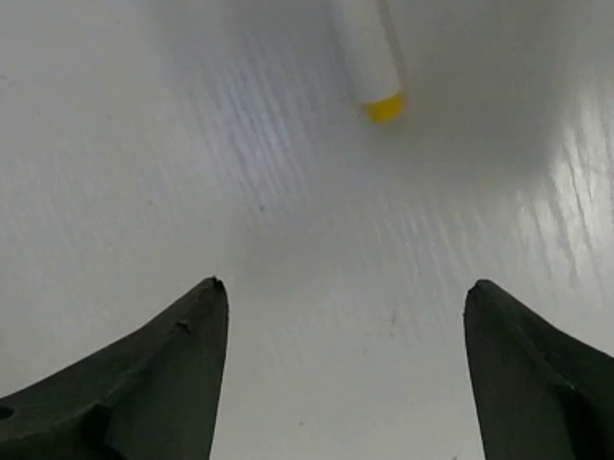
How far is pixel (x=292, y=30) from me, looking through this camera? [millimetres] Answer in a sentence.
Pixel (x=292, y=30) lies at roughly 186 millimetres from the camera.
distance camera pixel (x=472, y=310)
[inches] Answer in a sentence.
The camera is separated from pixel (x=472, y=310) by 6 inches.
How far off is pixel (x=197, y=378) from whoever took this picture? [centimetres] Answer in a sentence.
Seen from the camera, pixel (x=197, y=378) lies at a depth of 12 centimetres.
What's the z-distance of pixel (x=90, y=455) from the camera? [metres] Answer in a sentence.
The camera sees pixel (x=90, y=455) at a depth of 0.07 metres.
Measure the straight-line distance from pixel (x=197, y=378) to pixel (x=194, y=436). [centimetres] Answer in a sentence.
The segment joining pixel (x=197, y=378) and pixel (x=194, y=436) has a length of 1 centimetre.
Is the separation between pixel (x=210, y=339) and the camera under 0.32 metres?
Yes.
